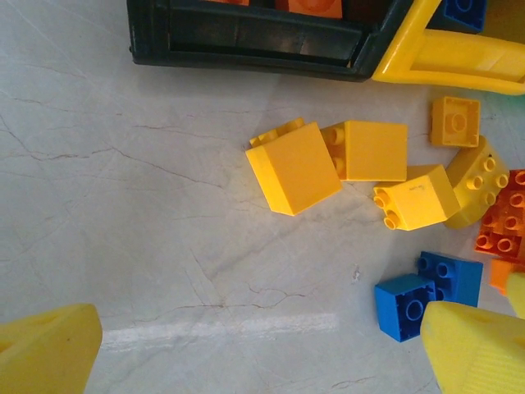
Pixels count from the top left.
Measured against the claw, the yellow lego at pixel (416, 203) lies right.
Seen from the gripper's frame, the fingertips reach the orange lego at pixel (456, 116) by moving 135 millimeters right, 27 millimeters up and 151 millimeters forward.
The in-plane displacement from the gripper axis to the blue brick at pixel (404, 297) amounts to 90 millimeters right and 69 millimeters down.
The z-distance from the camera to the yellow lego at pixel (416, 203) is 192 millimeters.
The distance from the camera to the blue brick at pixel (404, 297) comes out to 197 millimeters.
